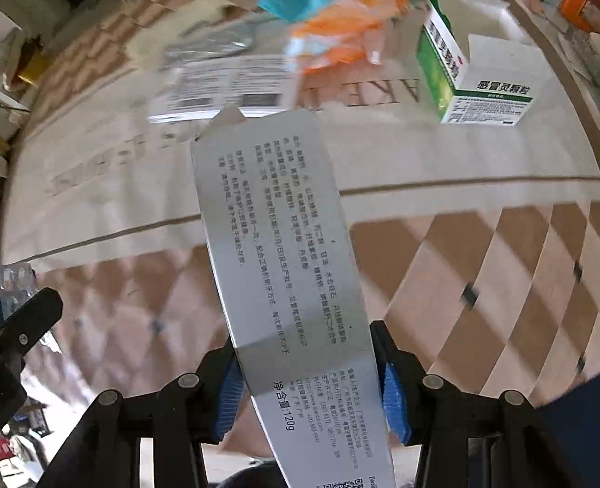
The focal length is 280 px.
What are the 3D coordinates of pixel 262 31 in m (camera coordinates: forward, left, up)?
(0.265, 0.046, 0.250)

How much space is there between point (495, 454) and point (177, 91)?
370 mm

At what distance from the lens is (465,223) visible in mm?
198

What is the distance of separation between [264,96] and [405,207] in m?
0.165

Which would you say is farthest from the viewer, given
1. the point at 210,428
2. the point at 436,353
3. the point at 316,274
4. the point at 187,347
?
the point at 187,347

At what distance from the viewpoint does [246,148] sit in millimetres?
97

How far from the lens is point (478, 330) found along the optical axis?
18.2 cm

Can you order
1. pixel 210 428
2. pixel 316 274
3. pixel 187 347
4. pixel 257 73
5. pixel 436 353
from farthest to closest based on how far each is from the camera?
pixel 257 73 → pixel 187 347 → pixel 436 353 → pixel 316 274 → pixel 210 428

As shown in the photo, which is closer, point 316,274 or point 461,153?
point 316,274

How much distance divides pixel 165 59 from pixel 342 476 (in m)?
0.435

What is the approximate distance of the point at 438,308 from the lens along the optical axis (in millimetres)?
189

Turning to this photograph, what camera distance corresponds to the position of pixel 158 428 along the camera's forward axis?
5.7cm

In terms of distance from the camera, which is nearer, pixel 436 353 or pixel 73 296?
pixel 436 353

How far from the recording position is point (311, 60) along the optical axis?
245 mm

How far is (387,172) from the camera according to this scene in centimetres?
21.5

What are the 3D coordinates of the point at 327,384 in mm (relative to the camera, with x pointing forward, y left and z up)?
(95, -10, -51)

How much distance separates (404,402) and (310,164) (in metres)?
0.084

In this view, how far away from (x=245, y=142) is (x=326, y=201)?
0.119ft

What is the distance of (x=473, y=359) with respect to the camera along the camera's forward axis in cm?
17.9

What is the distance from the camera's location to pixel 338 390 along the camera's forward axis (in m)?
0.095

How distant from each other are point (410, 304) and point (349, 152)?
12.9 centimetres

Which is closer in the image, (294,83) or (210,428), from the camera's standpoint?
(210,428)

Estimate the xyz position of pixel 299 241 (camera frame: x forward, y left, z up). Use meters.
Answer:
(0.097, 0.000, 0.001)
